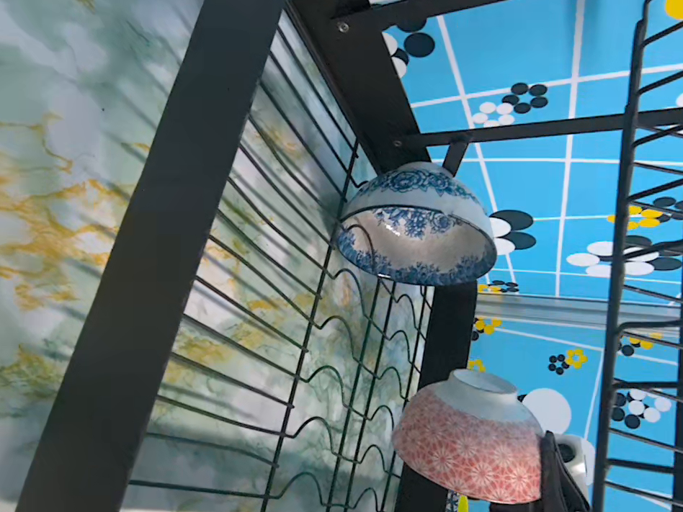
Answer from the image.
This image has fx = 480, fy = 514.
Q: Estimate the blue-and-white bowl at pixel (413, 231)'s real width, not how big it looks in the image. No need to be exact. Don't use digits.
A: Eleven centimetres
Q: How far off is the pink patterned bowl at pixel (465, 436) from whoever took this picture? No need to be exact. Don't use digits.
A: Thirty-three centimetres
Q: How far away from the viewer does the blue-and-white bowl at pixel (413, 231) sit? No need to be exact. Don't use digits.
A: Thirty-eight centimetres
